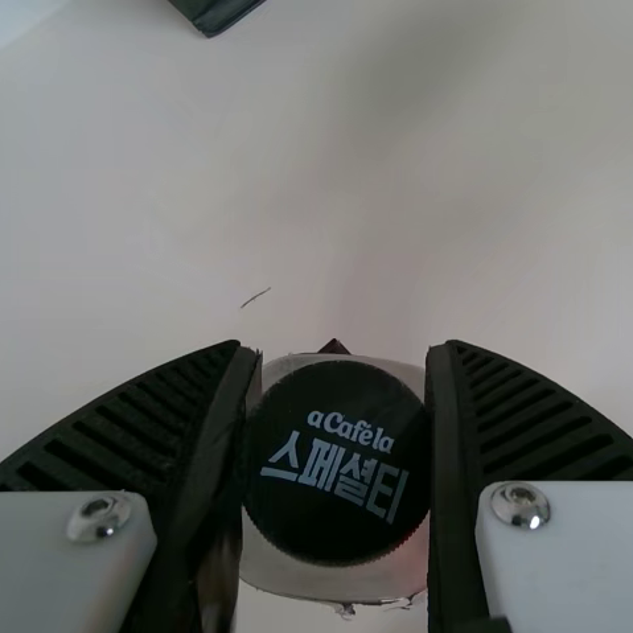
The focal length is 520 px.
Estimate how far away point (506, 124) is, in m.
0.36
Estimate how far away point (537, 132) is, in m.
0.36
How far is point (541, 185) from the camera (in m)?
0.35
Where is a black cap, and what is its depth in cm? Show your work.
Location: (338, 496)
Opposite edges: (336, 565), (340, 361)
Size in pixels = sqrt((340 - 336)**2 + (565 - 361)**2) = 204 px
Actual size ~ 4.0 cm
Distance = focal length * actual size / size in pixels = 520 * 4.0 / 204 = 10.2 cm
